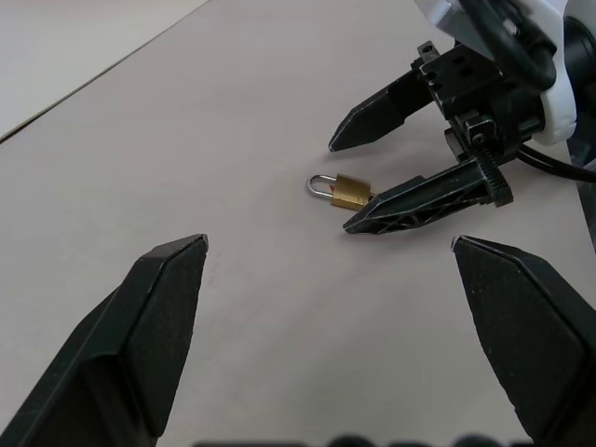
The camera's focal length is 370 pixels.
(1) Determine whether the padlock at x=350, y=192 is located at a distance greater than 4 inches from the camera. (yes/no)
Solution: Yes.
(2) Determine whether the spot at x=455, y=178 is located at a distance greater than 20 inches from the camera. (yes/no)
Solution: No.
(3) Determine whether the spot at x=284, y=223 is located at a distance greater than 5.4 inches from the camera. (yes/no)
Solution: Yes.
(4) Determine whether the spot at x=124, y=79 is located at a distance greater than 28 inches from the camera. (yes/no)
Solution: No.
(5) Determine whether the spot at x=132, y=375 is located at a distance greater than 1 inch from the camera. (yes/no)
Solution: Yes.
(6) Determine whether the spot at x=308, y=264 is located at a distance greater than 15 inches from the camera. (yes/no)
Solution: No.
